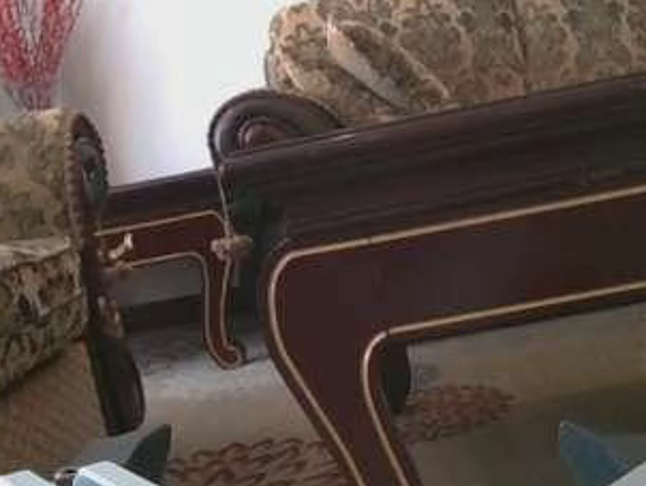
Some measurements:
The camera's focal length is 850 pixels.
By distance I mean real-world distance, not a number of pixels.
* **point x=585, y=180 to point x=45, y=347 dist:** 0.77 meters
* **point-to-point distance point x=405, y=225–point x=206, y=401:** 1.17 meters
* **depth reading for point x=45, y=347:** 1.18 meters
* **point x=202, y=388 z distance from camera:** 2.00 meters
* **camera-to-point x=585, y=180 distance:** 0.79 meters
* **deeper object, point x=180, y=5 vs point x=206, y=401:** point x=180, y=5
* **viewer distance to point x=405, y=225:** 0.81 meters
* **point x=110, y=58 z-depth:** 2.87 meters
